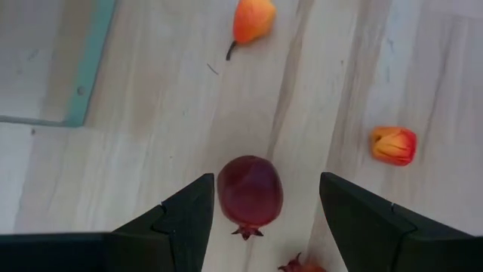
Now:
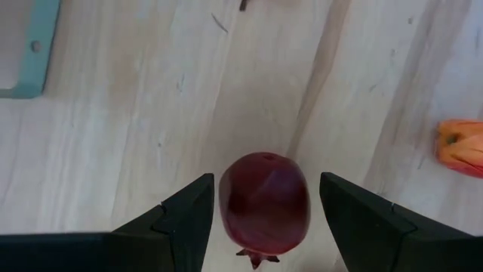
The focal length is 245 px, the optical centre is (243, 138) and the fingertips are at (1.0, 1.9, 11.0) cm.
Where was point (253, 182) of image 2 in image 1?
[240, 173]
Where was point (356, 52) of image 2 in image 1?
[308, 85]
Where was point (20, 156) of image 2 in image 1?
[63, 171]
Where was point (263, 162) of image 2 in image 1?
[246, 161]
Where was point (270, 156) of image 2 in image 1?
[252, 157]
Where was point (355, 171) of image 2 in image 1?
[316, 167]
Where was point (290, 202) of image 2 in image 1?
[267, 186]
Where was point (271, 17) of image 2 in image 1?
[248, 64]
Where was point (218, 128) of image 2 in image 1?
[214, 142]
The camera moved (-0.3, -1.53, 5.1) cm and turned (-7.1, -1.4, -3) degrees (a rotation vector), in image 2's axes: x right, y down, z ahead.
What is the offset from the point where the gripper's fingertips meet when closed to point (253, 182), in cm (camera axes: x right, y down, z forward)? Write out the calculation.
Match in image 1: (240, 173)
Lens distortion: small
Without the rotation = (240, 173) rotated by (7.1, 1.4, 3) degrees = (245, 142)
Disparity in y = 142 - 182 = -40 px
Pixels from centre = 142 - 138 = 4 px
Depth = (focal length · move down - pixels from centre · move ahead) / disparity = (245 · (-1.53) - 4 · 5.1) / (-40) = (-374.85 - 20.4) / (-40) = -395.25 / (-40) = 9.9 cm
Right of the camera = (x - centre x) · depth / focal length = (253 - 243) · 9.9 / 245 = 0.4 cm
Down from the camera = (y - centre y) · depth / focal length = (182 - 138) · 9.9 / 245 = 1.8 cm
From the fingertips = (right, down, depth) - fingertips = (0.4, 1.8, 9.9) - (1.0, 1.9, 11.0) = (-0.6, -0.1, -1.1) cm
Would closing now pinch that exact spot? yes
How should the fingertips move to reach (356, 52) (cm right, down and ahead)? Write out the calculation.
Match in image 1: (308, 85)
Lens distortion: small
Without the rotation = (308, 85) rotated by (7.1, 1.4, 3) degrees = (320, 56)
Disparity in x = 320 - 356 = -36 px
Pixels from centre = 320 - 243 = 77 px
Depth = (focal length · move right - pixels from centre · move ahead) / disparity = (245 · (-0.3) - 77 · 5.1) / (-36) = (-73.5 - 392.7) / (-36) = -466.2 / (-36) = 12.9 cm
Right of the camera = (x - centre x) · depth / focal length = (356 - 243) · 12.9 / 245 = 5.9 cm
Down from the camera = (y - centre y) · depth / focal length = (52 - 138) · 12.9 / 245 = -4.5 cm
From the fingertips = (right, down, depth) - fingertips = (5.9, -4.5, 12.9) - (1.0, 1.9, 11.0) = (4.9, -6.4, 1.9) cm
Would closing now pinch that exact spot? no
